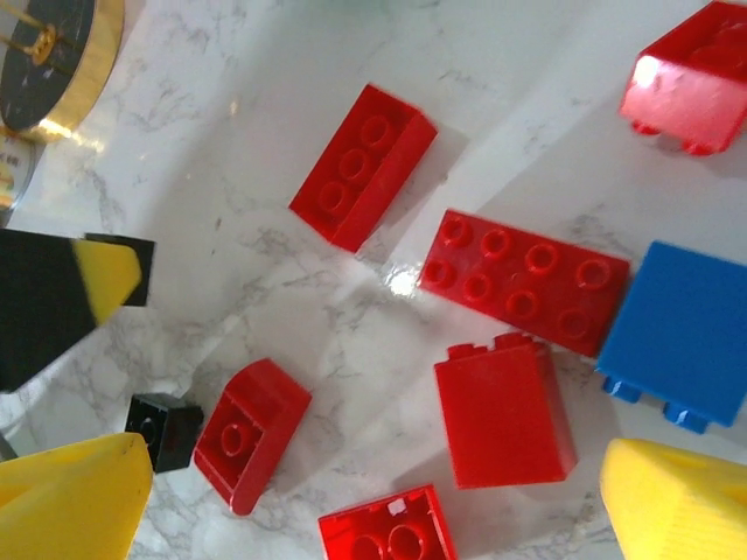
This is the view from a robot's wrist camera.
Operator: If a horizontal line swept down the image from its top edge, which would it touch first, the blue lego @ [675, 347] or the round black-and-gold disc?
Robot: The round black-and-gold disc.
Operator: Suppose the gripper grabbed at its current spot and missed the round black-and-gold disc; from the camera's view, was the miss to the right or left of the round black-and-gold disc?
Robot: Right.
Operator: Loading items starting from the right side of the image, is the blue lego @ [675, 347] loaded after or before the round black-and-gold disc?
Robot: Before.
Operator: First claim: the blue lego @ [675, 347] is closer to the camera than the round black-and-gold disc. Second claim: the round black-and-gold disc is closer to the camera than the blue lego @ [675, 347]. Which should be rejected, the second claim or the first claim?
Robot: The second claim.
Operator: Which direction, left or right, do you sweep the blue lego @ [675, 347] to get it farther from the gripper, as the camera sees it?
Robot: Right.
